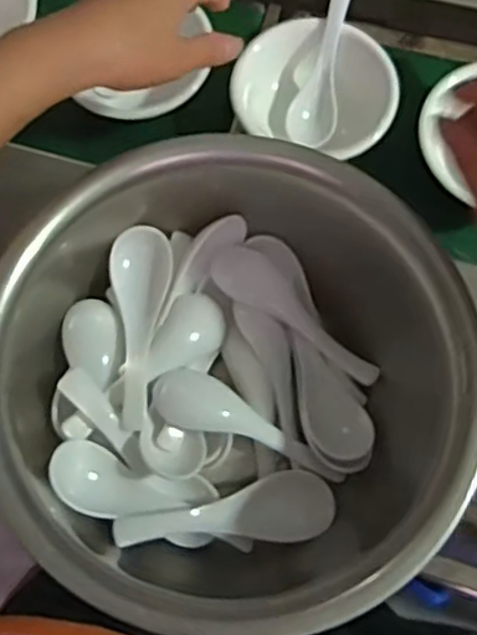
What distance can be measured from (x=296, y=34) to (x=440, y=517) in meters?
0.35

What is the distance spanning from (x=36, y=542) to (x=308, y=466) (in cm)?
16.3

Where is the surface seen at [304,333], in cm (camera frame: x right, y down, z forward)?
(3.9, 0.8, 44.9)

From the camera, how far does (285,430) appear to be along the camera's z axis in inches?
17.06

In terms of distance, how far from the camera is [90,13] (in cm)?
34.1

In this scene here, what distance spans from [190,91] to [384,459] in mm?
283

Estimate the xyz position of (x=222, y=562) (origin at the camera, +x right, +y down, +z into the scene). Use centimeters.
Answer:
(-1.0, 13.2, 41.2)

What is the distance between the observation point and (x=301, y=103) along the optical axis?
0.53m

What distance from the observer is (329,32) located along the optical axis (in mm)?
515

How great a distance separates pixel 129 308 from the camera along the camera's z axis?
425mm

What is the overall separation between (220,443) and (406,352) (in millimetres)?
116

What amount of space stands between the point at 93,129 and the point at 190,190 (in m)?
0.18

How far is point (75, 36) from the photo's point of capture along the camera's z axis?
1.102 feet

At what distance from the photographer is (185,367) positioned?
42.7 cm

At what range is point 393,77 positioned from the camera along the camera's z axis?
503 mm

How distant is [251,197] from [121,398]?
0.14 metres

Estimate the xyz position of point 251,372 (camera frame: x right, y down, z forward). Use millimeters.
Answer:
(6, 31, 439)

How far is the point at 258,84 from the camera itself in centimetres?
53.1
